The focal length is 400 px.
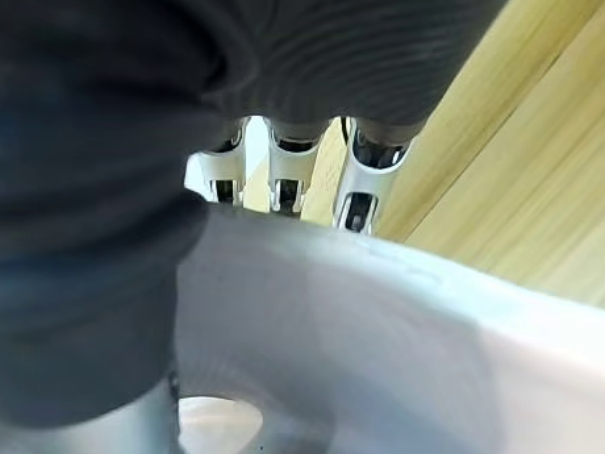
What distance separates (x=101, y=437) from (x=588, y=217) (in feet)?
0.477

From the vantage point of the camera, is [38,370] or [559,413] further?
[559,413]

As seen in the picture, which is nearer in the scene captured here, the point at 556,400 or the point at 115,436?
the point at 115,436

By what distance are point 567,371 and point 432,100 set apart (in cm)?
6.3

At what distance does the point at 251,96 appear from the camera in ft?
0.224

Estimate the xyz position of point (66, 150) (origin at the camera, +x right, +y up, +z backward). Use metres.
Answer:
(-0.026, 0.009, -0.042)

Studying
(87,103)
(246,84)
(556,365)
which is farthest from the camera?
(556,365)

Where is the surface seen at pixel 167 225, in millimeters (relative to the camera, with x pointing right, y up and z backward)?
(-20, 0, -58)

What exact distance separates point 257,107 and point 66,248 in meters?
0.041

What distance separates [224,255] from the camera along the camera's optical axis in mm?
93

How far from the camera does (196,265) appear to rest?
93mm

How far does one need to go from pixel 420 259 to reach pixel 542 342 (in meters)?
0.030

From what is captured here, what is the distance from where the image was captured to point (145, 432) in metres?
0.066

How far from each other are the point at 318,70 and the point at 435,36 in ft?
0.057

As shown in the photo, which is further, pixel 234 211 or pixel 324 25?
pixel 234 211

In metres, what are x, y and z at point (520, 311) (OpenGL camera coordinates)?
(0.048, -0.019, -0.094)

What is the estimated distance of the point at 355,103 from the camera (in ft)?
0.257

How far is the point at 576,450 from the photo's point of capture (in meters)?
0.093

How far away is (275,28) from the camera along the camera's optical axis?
0.054 meters

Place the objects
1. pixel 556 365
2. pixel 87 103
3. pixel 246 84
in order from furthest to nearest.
pixel 556 365, pixel 246 84, pixel 87 103

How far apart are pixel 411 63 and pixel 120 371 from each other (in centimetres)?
6.8

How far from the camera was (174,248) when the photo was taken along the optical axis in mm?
59

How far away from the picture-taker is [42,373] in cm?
5.2
